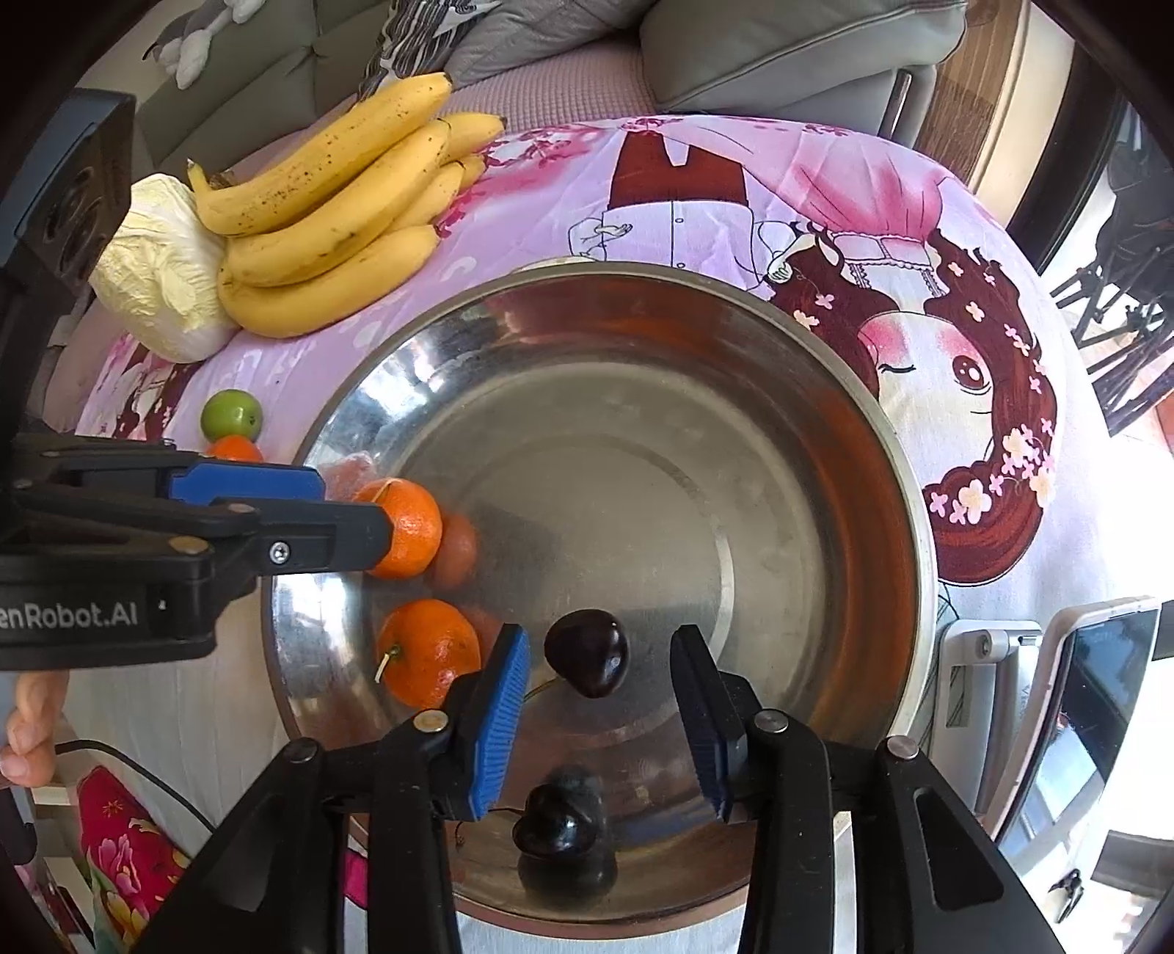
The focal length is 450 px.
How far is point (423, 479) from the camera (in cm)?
17.8
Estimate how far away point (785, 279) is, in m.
0.177
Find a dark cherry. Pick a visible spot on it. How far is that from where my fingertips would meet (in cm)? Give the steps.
Where the fingertips would meet: at (598, 639), depth: about 12.9 cm
Dark cherry: at (587, 652), depth: about 13.0 cm
Ahead = object depth - fingertip depth = 13.0 - 12.9 = 0.1 cm
Right of the fingertips: about -0.3 cm
Down from the fingertips: about 0.4 cm
Total distance = sqrt(ahead^2 + right^2 + down^2) = sqrt(0.1^2 + (-0.3)^2 + 0.4^2) = 0.5 cm
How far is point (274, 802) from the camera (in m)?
0.049
